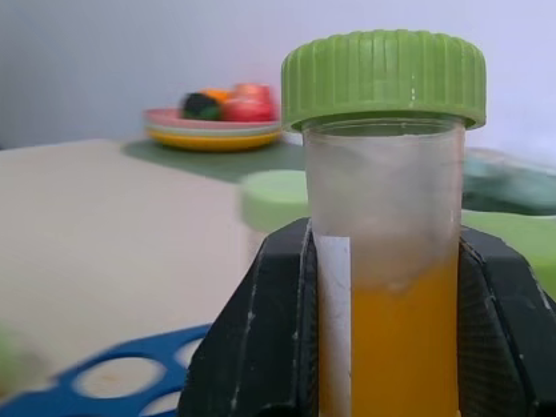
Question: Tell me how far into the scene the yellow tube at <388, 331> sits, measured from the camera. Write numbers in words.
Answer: Eight centimetres.

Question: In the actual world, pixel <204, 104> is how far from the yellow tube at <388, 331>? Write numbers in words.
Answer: Seventy-three centimetres.

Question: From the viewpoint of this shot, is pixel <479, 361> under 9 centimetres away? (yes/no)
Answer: Yes.

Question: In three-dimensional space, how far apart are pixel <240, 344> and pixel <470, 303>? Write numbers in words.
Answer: Four centimetres.

